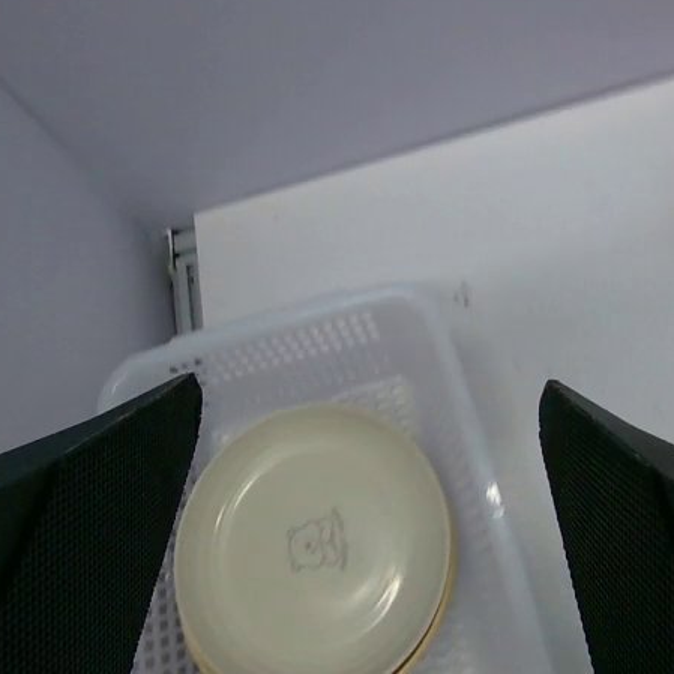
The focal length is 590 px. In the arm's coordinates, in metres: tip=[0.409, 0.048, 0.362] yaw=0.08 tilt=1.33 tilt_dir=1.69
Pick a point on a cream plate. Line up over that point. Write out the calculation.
Cream plate: pixel (312, 553)
Going straight down, the gripper lands at: (450, 521)
Gap right in the image ~ -0.103 m
Gap up in the image ~ -0.018 m
Image right, in the arm's axes = (cos(yaw), sin(yaw)) = (cos(0.08), sin(0.08)) = (0.997, 0.080)
Image up, in the arm's axes = (-sin(yaw), cos(yaw)) = (-0.080, 0.997)
Move = gap right * image right + gap up * image up = -0.103 * (0.997, 0.080) + (-0.018) * (-0.080, 0.997) = (-0.101, -0.026) m
Goal = tip + move = (0.409, 0.048) + (-0.101, -0.026) = (0.308, 0.022) m
Length of the move = sqrt((-0.101)**2 + (-0.026)**2) = 0.104 m
Lined up to begin with (within 0.02 m)? 0.104 >= 0.02, so no
